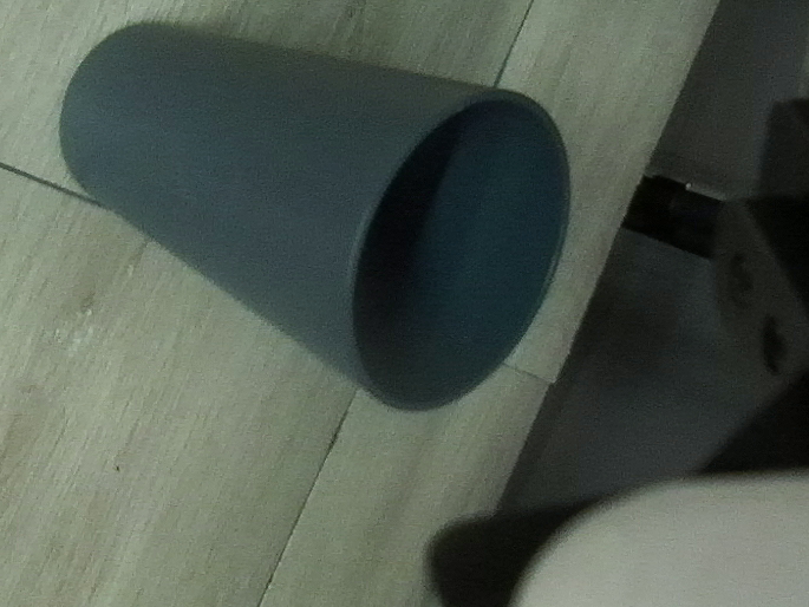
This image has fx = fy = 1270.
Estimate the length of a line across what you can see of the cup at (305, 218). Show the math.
Real span ≈ 15.6 cm
Opposite edges: (70, 171), (552, 269)
Apparent span = sqrt((552 - 70)^2 + (269 - 171)^2) = 492 px
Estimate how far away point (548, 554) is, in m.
0.082
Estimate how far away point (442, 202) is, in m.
0.384
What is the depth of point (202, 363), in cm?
48.8
